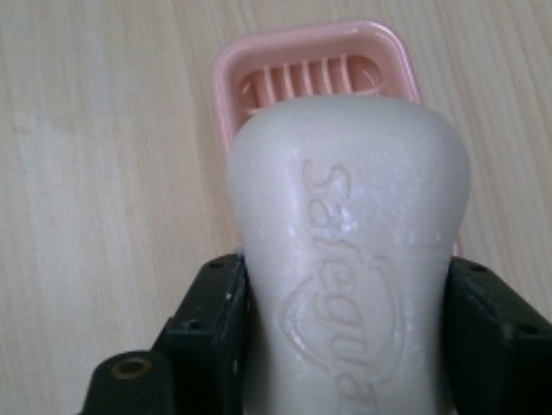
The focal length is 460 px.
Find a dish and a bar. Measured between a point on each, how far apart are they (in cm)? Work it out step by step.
Dish: pixel (314, 66), depth ≈ 19.3 cm
Bar: pixel (352, 263), depth ≈ 7.0 cm
Difference across the image ≈ 8.0 cm
Depth difference = 19.3 − 7.0 = 12.3 cm
Total distance = √(difference across the image² + depth difference²) = √(8.0² + 12.3²) = 14.7 cm
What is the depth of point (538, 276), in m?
0.22
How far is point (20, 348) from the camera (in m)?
0.20
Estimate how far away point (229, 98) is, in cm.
18.5
